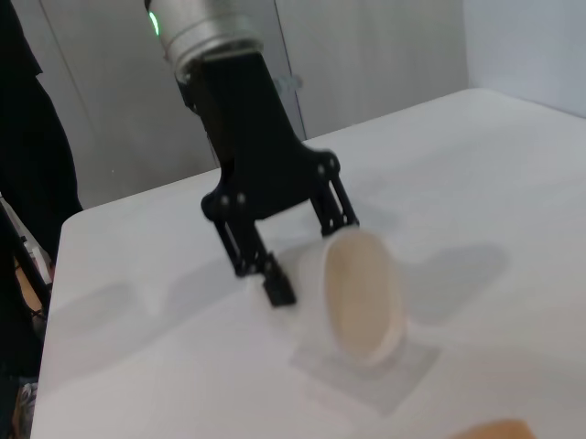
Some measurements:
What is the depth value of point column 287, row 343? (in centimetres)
About 39.9 cm.
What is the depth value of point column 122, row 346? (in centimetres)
About 43.4 cm.
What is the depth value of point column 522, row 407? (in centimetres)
About 31.4 cm.
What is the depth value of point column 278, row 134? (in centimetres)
About 31.9 cm.
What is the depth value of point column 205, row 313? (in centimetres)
About 45.1 cm.
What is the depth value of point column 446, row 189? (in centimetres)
About 55.6 cm.
